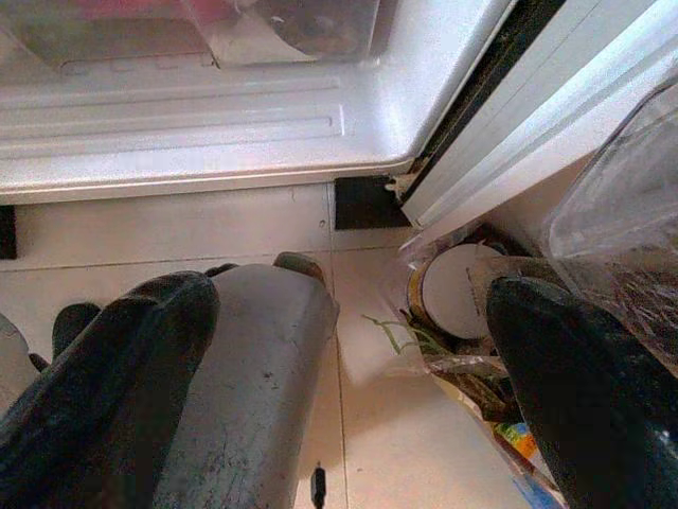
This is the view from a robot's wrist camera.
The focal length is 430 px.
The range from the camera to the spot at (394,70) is 43.3 centimetres.
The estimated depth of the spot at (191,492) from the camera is 8.5 centimetres.
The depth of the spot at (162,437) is 7.5 centimetres.
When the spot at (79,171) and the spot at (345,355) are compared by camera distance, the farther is the spot at (345,355).
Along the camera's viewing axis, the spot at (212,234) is 56.9 centimetres out.
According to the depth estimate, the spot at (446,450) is 56.8 centimetres from the camera.
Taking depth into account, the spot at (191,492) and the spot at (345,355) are 50.4 centimetres apart.
